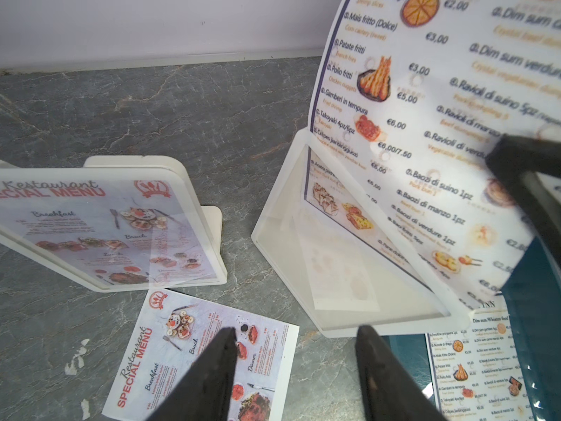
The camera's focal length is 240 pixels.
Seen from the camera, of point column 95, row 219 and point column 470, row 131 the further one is point column 95, row 219.
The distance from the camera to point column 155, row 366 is 12.1 inches.
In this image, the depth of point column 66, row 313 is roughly 12.5 inches.
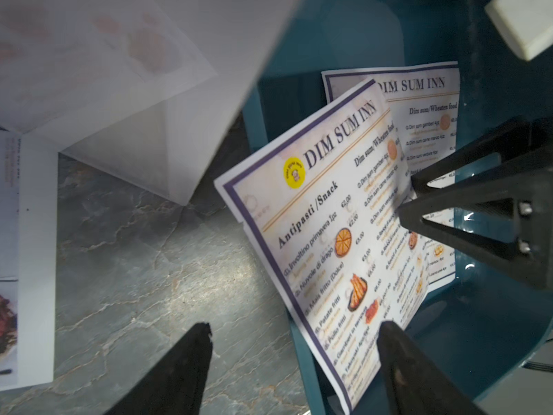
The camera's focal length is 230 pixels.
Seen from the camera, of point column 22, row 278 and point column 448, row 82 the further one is point column 448, row 82.
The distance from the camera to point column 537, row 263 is 4.1 inches.
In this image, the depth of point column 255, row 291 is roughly 7.3 inches.
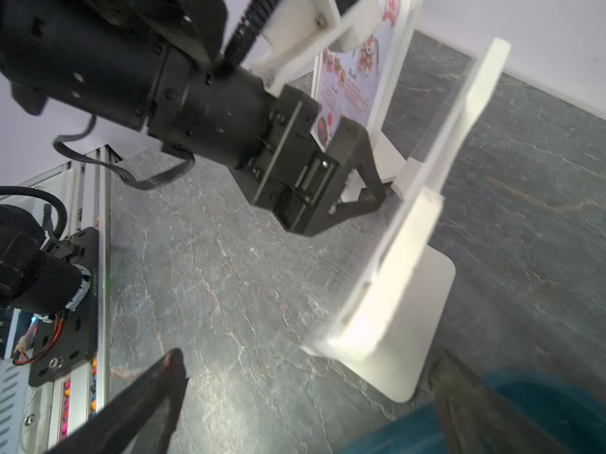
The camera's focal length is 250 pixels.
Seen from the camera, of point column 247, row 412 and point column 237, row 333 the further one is point column 237, row 333.
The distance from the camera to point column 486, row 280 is 10.6 inches.
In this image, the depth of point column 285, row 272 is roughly 12.4 inches.
